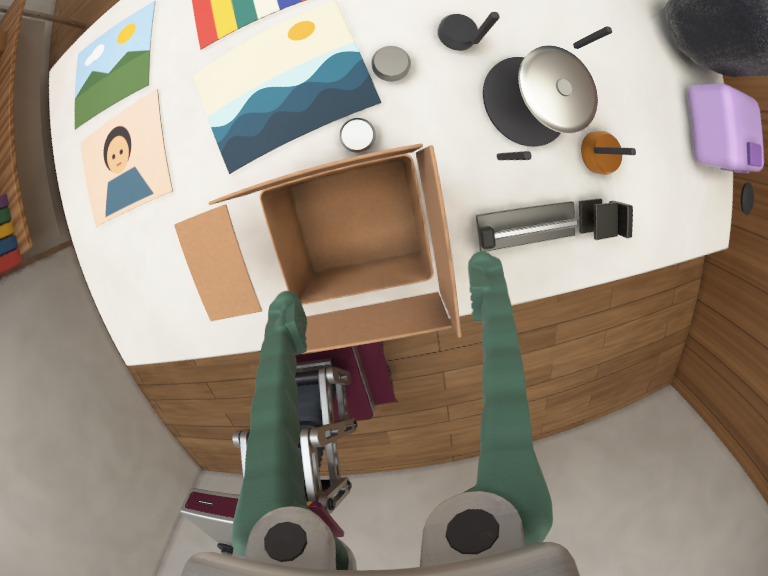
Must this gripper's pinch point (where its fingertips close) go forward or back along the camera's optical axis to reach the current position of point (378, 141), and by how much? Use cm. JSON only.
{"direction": "forward", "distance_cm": 23.1}

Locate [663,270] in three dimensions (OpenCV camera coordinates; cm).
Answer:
(166.9, -10.5, 125.9)

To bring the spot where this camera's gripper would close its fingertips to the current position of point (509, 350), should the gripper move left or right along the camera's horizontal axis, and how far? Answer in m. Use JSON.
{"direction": "right", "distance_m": 0.039}

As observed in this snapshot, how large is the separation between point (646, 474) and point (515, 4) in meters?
2.351

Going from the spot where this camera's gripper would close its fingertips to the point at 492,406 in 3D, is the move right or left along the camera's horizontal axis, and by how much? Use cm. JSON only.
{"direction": "right", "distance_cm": 2.7}

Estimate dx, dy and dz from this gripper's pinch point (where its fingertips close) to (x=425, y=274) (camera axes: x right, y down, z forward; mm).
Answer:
(51, -18, 199)

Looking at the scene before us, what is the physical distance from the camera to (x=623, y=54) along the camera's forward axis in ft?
1.023

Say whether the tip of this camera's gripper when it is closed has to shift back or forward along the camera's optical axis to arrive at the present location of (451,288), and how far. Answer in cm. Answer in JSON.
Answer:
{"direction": "forward", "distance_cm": 4.8}

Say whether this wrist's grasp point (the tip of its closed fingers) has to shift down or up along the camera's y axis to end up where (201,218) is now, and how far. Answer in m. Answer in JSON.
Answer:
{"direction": "up", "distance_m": 0.088}

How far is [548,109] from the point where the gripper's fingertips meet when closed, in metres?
0.314

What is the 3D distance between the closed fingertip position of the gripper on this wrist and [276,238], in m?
0.228

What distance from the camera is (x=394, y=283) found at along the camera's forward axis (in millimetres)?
367

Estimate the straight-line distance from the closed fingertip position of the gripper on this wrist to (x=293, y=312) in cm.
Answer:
5.4

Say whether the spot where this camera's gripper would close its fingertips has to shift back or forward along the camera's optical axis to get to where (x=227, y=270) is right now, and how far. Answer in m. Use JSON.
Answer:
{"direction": "forward", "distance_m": 0.178}

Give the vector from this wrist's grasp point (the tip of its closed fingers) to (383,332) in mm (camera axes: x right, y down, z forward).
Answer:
(-1, 38, 95)

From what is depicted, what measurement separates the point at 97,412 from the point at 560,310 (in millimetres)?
2784

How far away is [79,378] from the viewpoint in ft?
3.642

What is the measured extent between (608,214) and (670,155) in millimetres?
276

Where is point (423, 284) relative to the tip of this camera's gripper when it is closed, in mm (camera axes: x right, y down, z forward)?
(64, -7, 317)

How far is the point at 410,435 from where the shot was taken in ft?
5.497
